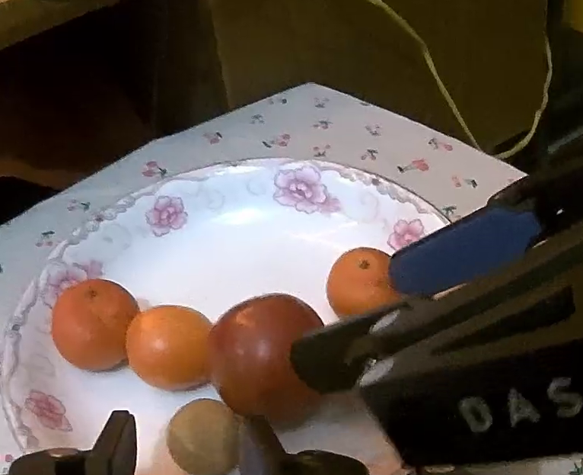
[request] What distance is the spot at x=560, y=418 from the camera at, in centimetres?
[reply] 6.9 cm
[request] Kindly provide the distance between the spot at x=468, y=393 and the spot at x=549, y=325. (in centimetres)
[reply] 1.6 cm
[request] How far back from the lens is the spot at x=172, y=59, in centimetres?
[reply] 41.0 cm
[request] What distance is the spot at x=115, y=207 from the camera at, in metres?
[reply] 0.254 m
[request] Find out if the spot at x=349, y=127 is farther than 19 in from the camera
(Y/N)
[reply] N
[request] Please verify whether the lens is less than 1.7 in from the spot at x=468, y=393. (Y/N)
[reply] N
